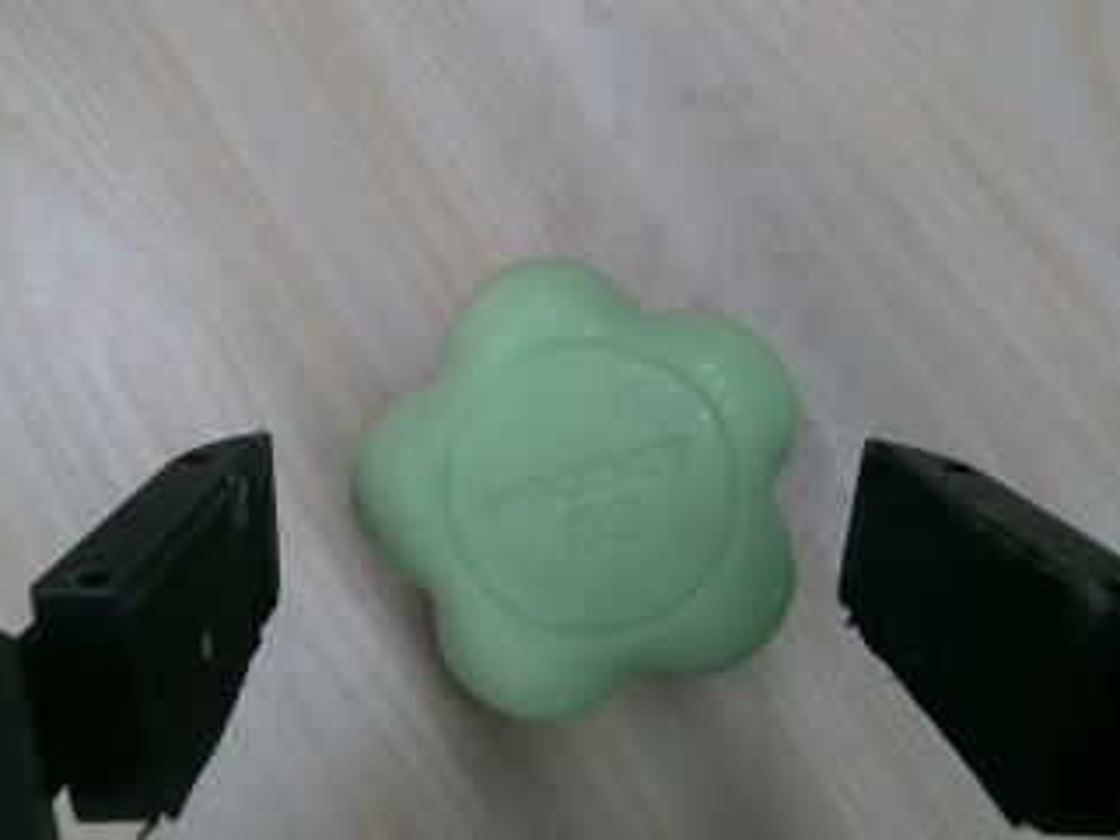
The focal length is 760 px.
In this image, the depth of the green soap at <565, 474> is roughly 10.0 cm.
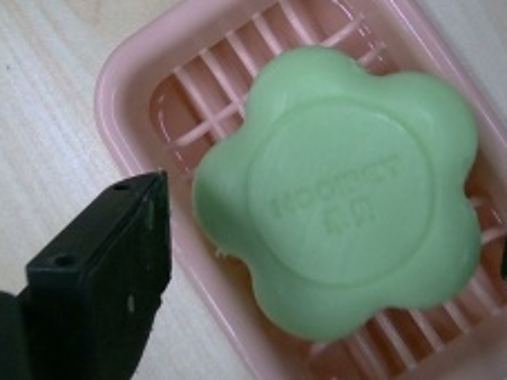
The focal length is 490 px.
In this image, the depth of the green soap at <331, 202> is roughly 9.9 cm.
